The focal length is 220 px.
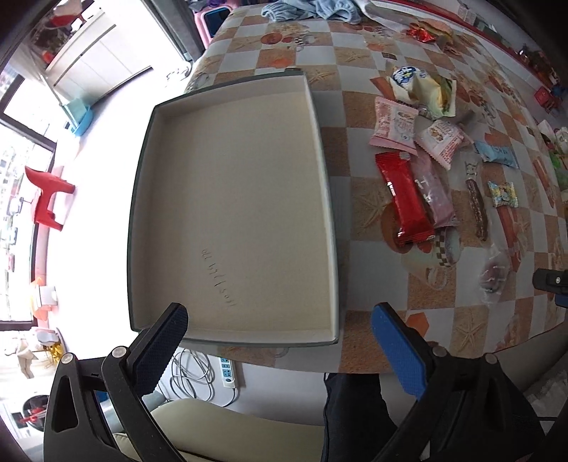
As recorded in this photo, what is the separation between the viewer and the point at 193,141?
0.244 m

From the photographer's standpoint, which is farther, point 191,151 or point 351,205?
point 191,151

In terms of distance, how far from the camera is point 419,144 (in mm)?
210

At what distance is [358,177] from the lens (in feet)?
0.705

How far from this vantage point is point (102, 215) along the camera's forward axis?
982mm

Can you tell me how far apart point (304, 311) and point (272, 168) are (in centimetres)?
14.9

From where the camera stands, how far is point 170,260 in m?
0.223

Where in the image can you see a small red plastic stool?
(48,198)

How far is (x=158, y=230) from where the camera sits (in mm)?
229

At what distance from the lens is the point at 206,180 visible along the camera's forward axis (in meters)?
0.232

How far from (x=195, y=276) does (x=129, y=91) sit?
2.046 m

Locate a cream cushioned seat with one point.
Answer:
(231, 429)

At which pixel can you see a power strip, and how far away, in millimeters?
(227, 370), 741 millimeters

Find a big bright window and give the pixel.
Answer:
[17, 170]

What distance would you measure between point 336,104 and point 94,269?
1408 millimetres

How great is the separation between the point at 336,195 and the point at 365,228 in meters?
0.046

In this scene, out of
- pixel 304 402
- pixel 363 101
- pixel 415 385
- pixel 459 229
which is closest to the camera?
pixel 415 385

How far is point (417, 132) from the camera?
212mm

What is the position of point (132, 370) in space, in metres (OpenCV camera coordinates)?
(-0.055, 0.048, 0.057)

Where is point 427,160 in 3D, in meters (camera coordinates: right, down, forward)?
(0.177, -0.098, 0.204)

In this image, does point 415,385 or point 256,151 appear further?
point 256,151
